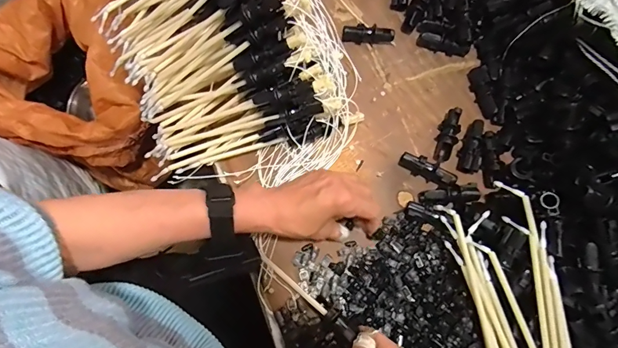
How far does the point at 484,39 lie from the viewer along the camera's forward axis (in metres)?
0.503

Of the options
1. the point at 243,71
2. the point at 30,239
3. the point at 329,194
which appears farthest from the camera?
the point at 243,71

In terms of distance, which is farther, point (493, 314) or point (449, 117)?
point (449, 117)

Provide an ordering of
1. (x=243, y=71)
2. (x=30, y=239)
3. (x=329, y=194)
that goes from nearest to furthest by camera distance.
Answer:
(x=30, y=239), (x=329, y=194), (x=243, y=71)

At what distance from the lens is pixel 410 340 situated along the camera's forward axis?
0.391m

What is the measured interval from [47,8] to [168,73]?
0.446 meters

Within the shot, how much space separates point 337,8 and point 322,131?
19.2cm

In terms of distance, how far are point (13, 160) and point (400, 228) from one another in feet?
1.951

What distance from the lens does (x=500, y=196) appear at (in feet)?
1.463

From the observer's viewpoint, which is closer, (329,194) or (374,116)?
(329,194)

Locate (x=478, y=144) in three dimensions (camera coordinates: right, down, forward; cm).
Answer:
(20.6, -3.7, 46.4)

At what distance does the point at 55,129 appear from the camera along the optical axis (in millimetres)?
609

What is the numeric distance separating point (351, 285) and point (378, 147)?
16.9 cm

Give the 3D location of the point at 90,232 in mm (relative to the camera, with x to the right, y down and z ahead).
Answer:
(-176, 47, 308)

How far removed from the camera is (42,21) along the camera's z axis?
70.3 centimetres

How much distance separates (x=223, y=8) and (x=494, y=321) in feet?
1.423

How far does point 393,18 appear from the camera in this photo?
51.8 cm

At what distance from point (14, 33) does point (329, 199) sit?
2.372 ft

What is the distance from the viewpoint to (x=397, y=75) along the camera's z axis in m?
0.500

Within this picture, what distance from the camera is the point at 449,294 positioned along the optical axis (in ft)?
1.335

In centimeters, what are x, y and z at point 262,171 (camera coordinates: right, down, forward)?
(-5.4, -0.3, 44.6)

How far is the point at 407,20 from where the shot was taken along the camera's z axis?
50.7cm

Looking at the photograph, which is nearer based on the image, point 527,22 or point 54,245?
point 54,245
